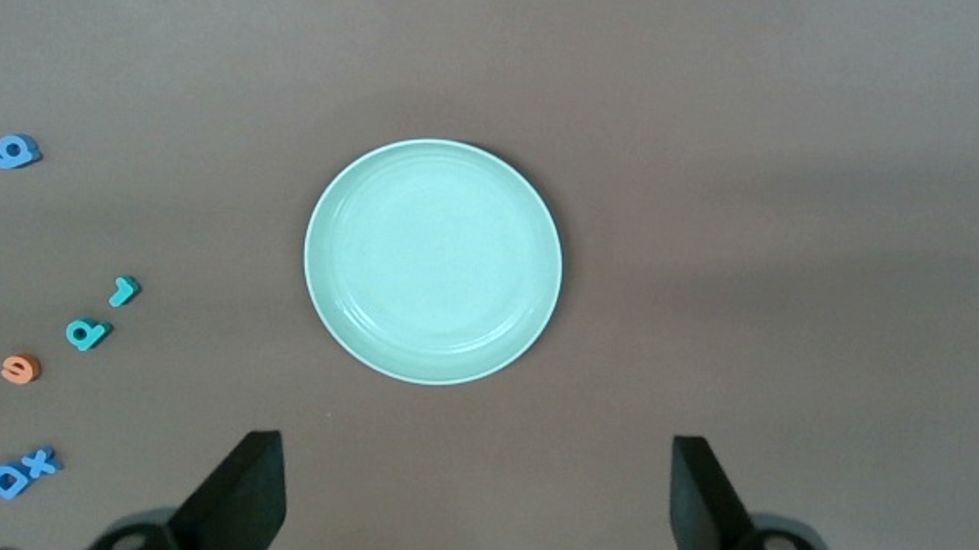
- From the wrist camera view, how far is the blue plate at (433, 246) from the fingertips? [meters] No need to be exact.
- 0.37m
